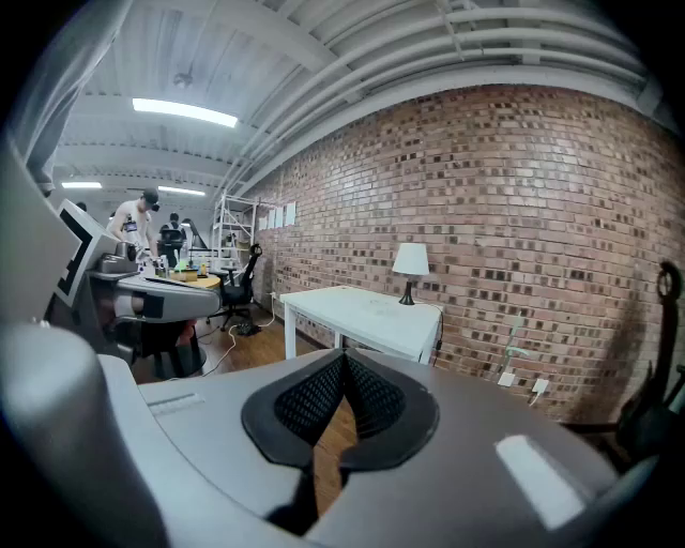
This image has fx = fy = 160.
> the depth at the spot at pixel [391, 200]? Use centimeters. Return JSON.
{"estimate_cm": 108.8}
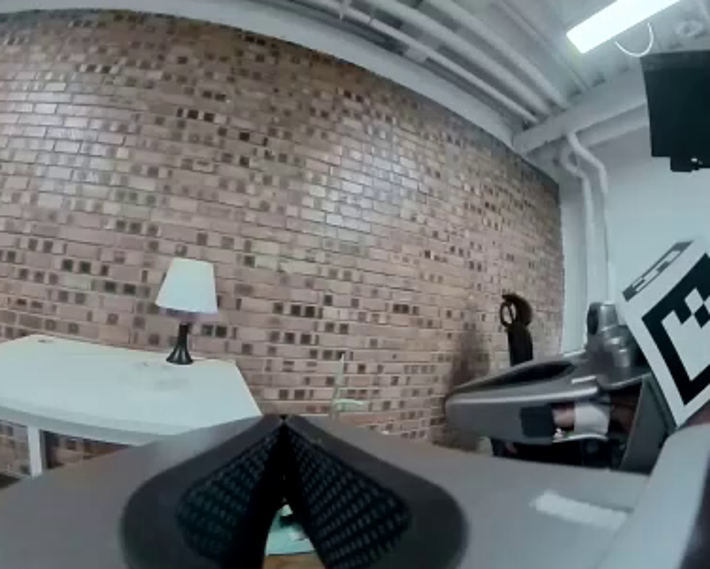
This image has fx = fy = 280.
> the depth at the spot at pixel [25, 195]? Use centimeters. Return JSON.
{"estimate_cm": 59.7}
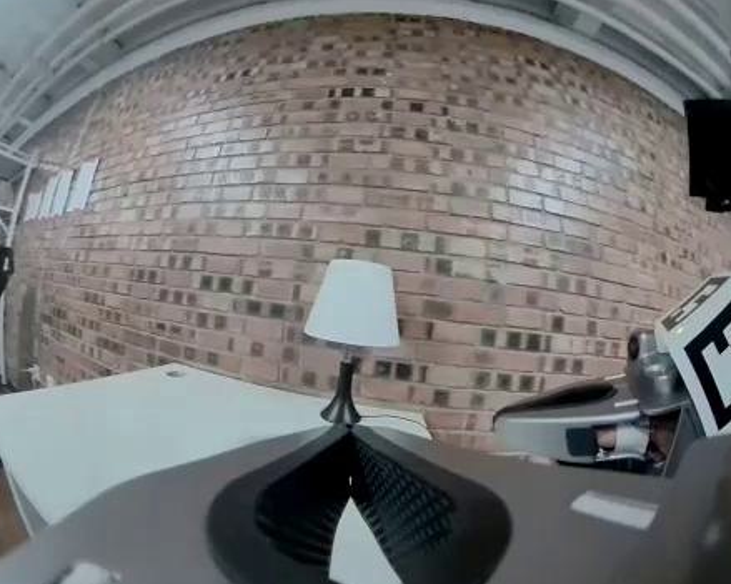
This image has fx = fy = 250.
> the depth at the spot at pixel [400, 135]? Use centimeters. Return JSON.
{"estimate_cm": 72.9}
